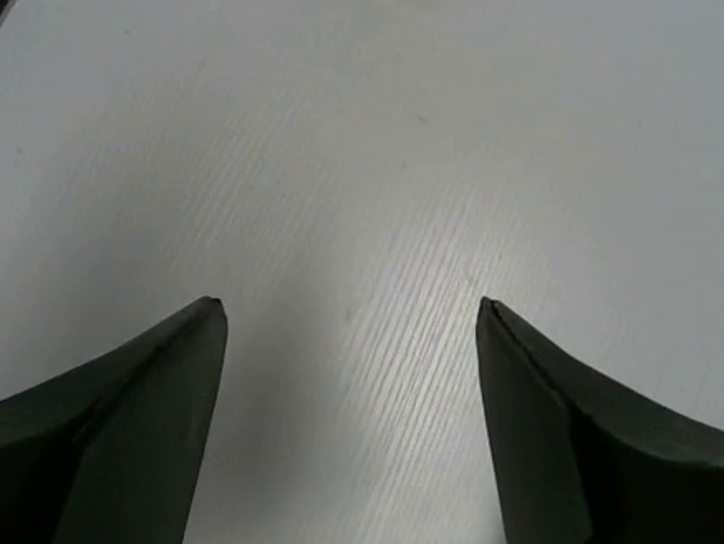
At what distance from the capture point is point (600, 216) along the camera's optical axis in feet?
1.076

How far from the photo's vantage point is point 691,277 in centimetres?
33.0

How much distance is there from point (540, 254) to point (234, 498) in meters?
0.185

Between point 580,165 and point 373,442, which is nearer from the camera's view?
point 373,442

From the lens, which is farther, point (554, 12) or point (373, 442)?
point (554, 12)

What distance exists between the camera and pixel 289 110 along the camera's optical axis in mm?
316

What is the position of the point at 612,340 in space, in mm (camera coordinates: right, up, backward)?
(125, -34, -322)

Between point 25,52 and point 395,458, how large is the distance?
26.0 centimetres

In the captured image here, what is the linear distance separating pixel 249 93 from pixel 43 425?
25.9 cm

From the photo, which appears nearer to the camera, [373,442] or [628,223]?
[373,442]

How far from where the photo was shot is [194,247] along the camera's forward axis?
1.001 ft

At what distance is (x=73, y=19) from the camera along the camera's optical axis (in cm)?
31.0

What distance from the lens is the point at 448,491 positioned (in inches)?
12.07

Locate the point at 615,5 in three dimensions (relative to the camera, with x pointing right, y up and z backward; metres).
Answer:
(0.137, 0.144, -0.341)

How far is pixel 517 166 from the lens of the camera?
0.326m

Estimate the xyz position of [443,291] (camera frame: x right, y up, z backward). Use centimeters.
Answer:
(3.9, -0.9, -31.5)

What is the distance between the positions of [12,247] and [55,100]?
0.072 metres

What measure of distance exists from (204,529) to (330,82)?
0.713 feet

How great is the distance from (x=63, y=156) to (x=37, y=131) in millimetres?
17

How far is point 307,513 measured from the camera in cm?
29.9

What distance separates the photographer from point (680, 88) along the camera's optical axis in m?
0.340
